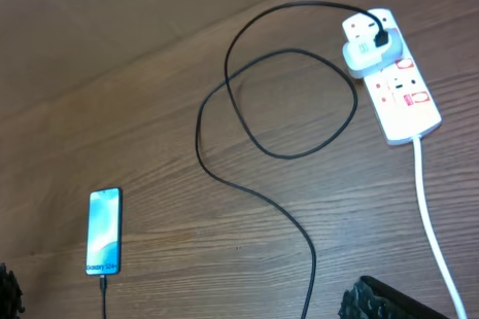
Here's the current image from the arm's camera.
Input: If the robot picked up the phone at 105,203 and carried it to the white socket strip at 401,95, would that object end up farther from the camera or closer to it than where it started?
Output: closer
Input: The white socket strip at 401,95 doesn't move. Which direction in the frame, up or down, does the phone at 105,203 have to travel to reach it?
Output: up
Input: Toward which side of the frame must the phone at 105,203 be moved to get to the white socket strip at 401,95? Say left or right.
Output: right
